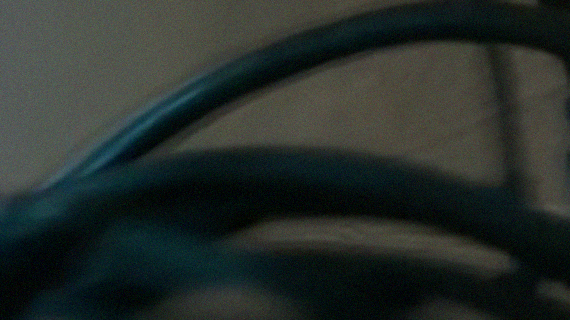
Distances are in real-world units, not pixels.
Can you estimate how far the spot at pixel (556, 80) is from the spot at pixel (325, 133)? 26.5 cm
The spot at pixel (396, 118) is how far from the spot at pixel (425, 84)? 3.6 cm
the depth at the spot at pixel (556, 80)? 35.9 cm
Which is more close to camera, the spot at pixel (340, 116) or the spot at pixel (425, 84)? The spot at pixel (425, 84)
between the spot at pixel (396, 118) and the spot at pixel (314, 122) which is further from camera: The spot at pixel (314, 122)
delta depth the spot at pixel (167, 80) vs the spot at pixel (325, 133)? 38.5 cm
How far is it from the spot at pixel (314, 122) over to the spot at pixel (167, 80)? 40.6 cm
